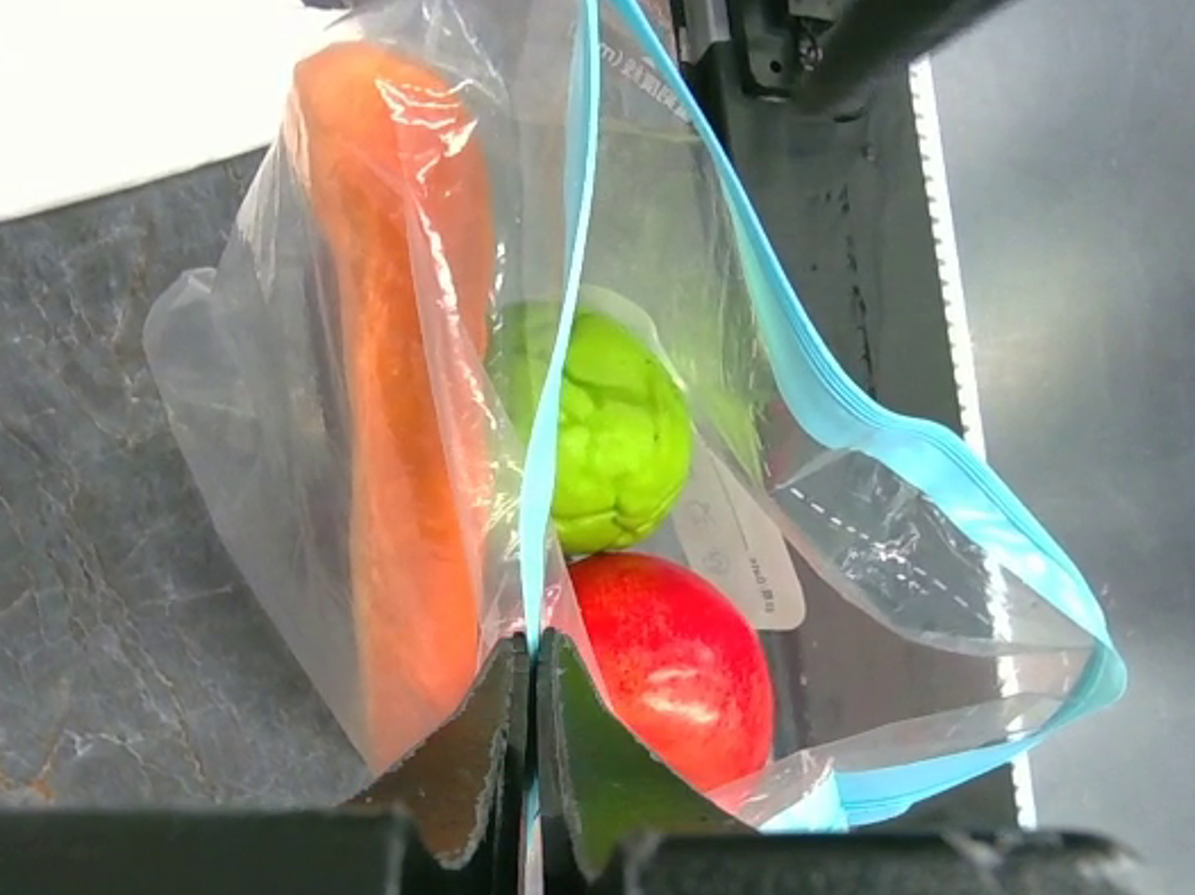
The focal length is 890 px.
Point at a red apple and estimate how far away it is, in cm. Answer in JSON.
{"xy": [680, 657], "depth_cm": 19.8}
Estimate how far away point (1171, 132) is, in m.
0.520
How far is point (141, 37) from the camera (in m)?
0.324
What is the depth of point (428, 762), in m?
0.093
